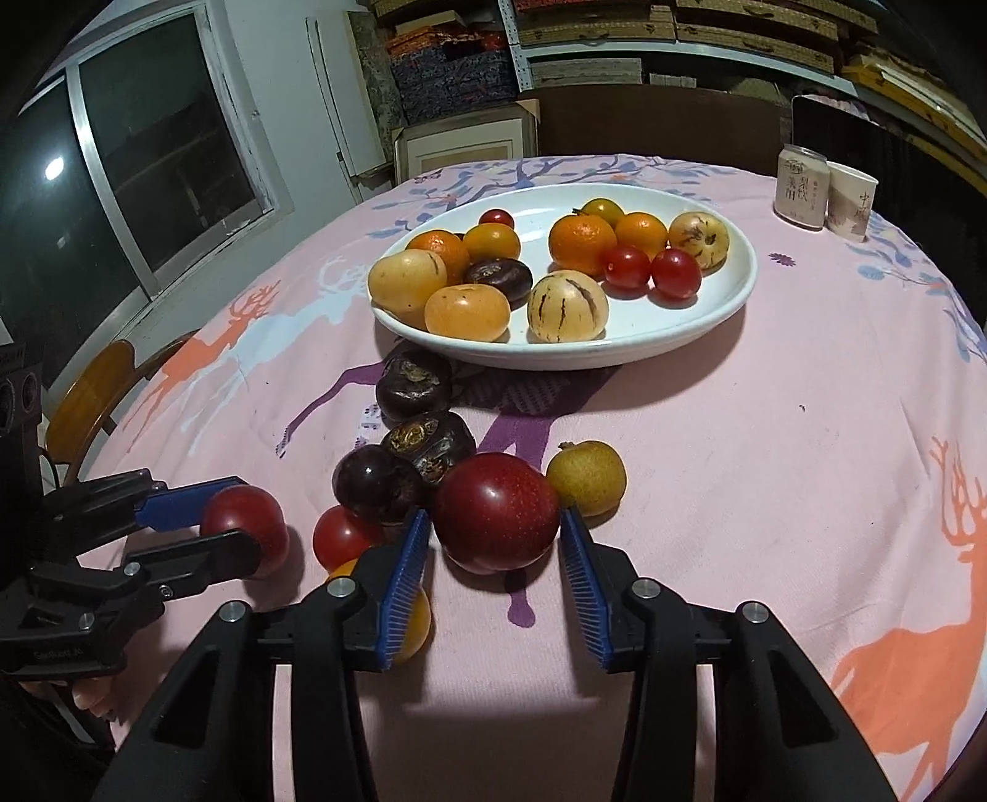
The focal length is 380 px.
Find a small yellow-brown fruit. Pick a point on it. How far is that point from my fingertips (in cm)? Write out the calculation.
Where the fingertips would meet: pixel (499, 525), depth ≈ 12.9 cm
Small yellow-brown fruit: pixel (586, 475), depth ≈ 12.4 cm
Ahead = object depth - fingertip depth = 12.4 - 12.9 = -0.5 cm
Right of the fingertips ≈ 2.9 cm
Down from the fingertips ≈ -1.8 cm
Straight-line distance = sqrt(ahead^2 + right^2 + down^2) = sqrt((-0.5)^2 + 2.9^2 + (-1.8)^2) = 3.4 cm
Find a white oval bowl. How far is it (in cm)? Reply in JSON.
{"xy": [716, 318], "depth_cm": 14.1}
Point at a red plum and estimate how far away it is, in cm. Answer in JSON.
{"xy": [247, 516], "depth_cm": 11.4}
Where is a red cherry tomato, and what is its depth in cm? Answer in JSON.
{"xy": [340, 537], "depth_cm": 12.5}
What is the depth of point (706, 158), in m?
0.86
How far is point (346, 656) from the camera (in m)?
0.06
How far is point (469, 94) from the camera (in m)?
1.09
